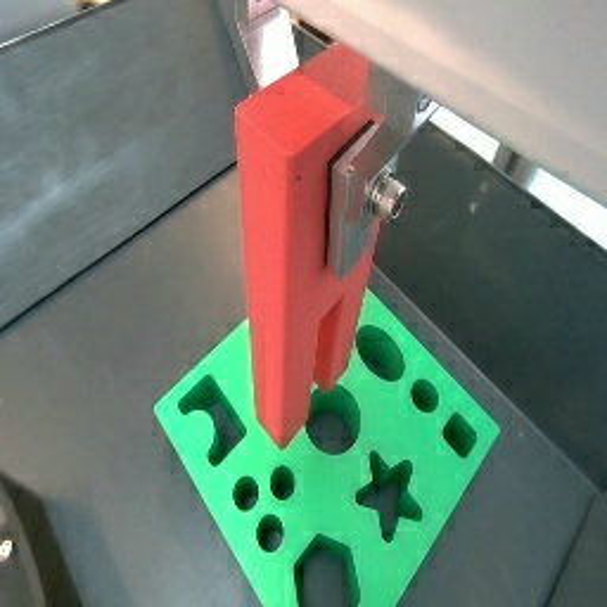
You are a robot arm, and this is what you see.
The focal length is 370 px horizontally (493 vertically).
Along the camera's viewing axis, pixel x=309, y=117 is 105 mm out.
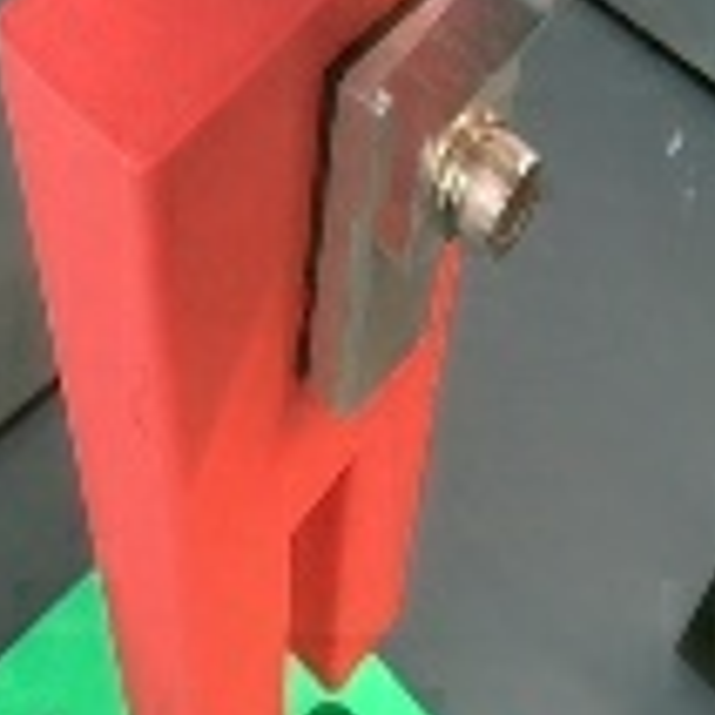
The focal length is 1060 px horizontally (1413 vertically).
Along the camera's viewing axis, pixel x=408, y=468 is 206 mm out.
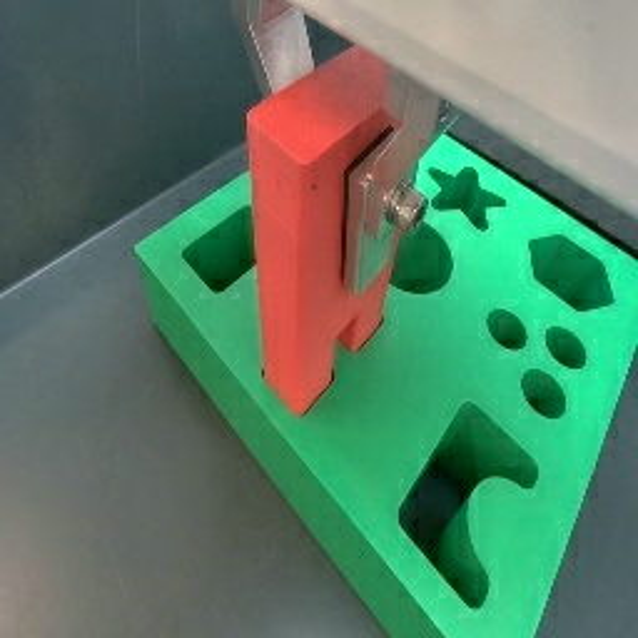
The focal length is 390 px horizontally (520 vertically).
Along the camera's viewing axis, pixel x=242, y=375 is 179 mm out.
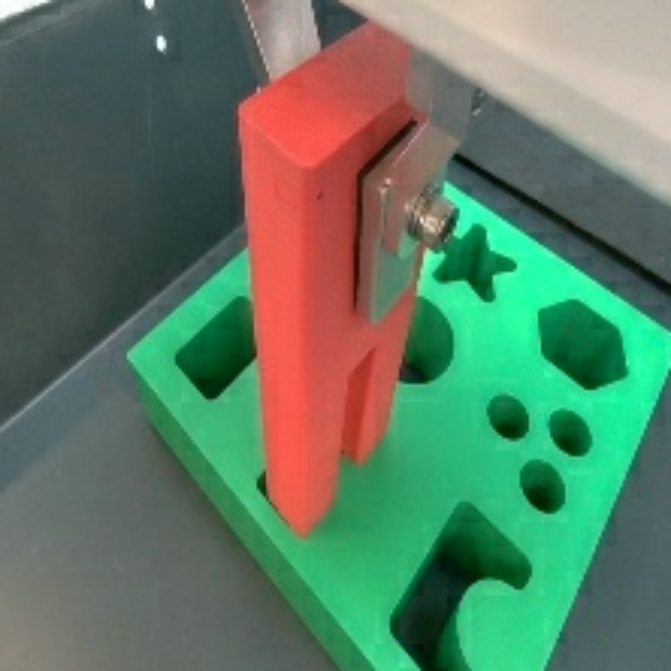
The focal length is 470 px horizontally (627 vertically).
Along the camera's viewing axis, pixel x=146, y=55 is 297 mm out.
